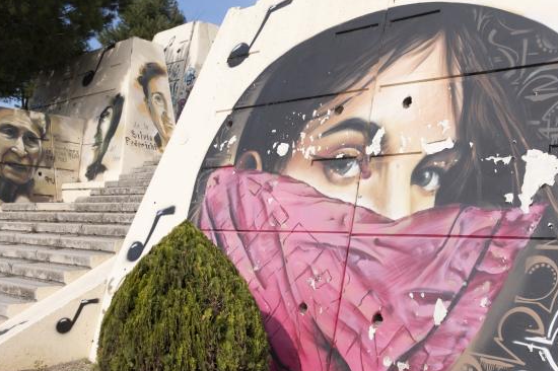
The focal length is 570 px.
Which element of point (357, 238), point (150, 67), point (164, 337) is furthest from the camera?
point (150, 67)

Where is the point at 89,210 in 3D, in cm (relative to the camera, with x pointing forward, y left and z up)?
(910, 298, -40)

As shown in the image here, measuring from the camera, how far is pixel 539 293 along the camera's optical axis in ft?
11.5

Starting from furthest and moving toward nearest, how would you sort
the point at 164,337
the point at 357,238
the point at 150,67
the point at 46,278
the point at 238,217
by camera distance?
the point at 150,67
the point at 46,278
the point at 238,217
the point at 357,238
the point at 164,337

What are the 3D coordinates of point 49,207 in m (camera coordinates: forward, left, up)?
(9.89, 3.92, -0.38)

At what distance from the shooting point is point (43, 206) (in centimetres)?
996

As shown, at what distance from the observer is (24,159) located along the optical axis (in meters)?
10.8

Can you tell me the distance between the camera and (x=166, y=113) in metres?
12.0

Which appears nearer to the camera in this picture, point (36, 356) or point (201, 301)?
point (201, 301)

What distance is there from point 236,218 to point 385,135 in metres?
1.66

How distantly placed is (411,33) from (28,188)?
8477mm

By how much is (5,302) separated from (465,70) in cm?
536

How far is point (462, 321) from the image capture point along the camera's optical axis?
3.76 metres

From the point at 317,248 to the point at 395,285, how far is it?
79cm

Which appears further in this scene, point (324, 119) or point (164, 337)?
point (324, 119)

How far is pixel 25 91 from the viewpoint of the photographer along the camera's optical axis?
1887cm

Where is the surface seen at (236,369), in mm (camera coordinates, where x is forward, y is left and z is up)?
(3758, 279, -1225)

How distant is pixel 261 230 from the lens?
519 centimetres

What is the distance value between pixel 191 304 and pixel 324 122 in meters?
2.14

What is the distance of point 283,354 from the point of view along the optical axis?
4.64m

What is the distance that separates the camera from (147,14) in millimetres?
25149

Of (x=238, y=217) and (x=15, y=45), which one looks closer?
(x=238, y=217)

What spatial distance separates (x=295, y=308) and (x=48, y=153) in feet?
26.4
